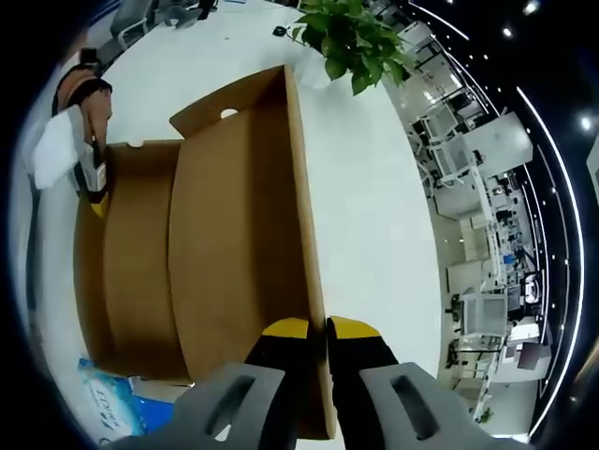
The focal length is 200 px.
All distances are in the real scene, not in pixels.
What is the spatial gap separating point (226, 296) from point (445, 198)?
3011mm

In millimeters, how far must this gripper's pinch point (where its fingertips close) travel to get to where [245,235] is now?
91

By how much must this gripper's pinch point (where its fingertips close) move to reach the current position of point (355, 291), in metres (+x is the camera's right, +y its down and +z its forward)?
(0.078, 0.079, 0.269)

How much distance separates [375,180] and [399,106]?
12.034 feet

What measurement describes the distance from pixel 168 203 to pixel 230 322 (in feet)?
0.656

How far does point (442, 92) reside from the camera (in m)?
3.802

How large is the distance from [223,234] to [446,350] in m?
3.460

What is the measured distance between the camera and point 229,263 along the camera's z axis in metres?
0.162

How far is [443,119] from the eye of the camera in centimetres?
206.7

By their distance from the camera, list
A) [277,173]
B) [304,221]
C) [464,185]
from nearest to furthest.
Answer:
1. [304,221]
2. [277,173]
3. [464,185]

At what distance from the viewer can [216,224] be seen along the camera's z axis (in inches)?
6.79

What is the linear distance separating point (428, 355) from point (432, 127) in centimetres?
292.4

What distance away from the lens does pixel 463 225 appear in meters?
3.228

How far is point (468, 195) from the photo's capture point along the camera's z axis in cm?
208.0

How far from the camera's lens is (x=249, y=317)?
149mm

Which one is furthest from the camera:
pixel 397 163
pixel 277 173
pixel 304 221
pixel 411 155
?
pixel 411 155

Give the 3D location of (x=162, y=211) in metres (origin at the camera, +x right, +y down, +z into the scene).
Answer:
(-0.221, -0.024, 0.227)

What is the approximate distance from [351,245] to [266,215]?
0.954 ft

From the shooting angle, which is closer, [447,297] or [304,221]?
[304,221]

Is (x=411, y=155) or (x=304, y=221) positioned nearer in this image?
(x=304, y=221)

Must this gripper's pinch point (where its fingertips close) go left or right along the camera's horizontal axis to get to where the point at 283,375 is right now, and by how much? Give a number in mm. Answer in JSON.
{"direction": "left", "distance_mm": 22}

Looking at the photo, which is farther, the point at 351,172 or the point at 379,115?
the point at 379,115

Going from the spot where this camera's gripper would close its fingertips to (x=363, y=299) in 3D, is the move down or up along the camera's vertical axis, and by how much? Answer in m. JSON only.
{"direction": "down", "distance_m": 0.102}

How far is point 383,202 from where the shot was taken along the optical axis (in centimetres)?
52.0

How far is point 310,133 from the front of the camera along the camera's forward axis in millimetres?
442

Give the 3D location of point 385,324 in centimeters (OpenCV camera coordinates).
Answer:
(17.7, 23.9, 42.1)

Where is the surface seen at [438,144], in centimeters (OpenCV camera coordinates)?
(170.3, -112.3, 211.4)
